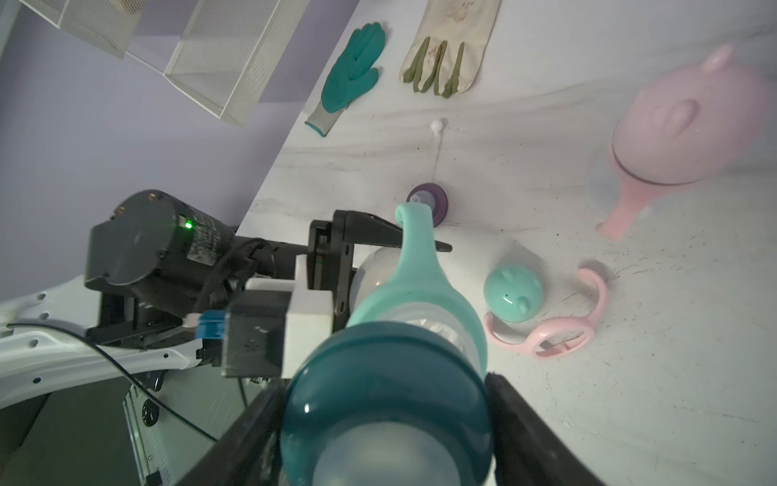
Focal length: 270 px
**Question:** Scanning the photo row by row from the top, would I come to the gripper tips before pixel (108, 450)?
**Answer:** Yes

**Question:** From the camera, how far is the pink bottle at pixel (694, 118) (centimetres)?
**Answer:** 16.0cm

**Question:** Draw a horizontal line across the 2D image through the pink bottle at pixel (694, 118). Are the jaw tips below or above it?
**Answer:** Below

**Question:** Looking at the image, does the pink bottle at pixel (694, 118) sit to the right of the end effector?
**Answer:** Yes

